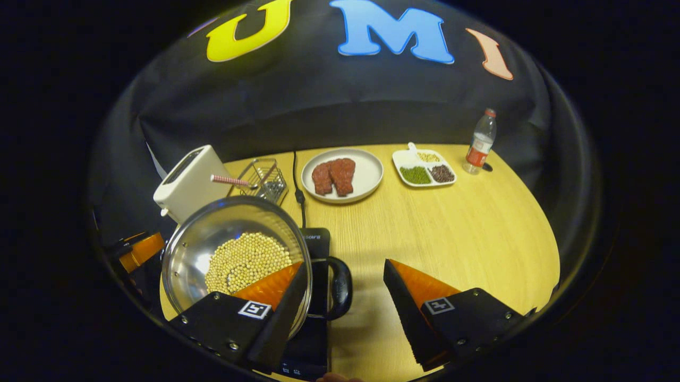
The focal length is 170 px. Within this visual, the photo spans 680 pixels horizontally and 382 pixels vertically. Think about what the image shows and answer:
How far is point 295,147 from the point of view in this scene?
19.82 inches

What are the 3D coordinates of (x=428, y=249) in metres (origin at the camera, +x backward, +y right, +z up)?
(-0.242, 0.144, -0.101)

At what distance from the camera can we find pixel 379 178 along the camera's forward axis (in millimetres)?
350

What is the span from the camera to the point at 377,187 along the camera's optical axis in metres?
0.362

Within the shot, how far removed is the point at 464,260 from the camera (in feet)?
0.694

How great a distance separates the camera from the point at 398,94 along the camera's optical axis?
1.158ft

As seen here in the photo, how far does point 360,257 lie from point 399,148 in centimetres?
37.1

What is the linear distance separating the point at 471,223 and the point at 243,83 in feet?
2.190

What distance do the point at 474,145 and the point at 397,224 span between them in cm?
31.2

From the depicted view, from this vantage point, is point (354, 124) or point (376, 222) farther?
point (354, 124)

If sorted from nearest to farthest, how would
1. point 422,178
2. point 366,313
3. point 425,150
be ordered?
point 366,313, point 422,178, point 425,150

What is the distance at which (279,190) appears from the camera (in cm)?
35.6

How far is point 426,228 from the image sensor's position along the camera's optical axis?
0.270m

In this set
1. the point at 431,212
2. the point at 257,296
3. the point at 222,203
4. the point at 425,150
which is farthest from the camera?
the point at 425,150

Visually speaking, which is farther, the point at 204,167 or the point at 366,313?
the point at 204,167

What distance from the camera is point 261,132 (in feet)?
1.475

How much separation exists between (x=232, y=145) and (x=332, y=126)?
0.350 m

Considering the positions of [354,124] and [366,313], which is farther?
[354,124]

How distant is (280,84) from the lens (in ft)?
1.091

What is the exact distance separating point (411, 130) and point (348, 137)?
0.622 ft

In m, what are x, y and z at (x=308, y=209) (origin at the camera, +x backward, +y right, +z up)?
(-0.333, -0.065, -0.033)

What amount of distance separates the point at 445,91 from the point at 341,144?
0.367 m

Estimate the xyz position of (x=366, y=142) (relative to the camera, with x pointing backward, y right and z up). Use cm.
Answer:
(-48.7, 7.8, 17.8)
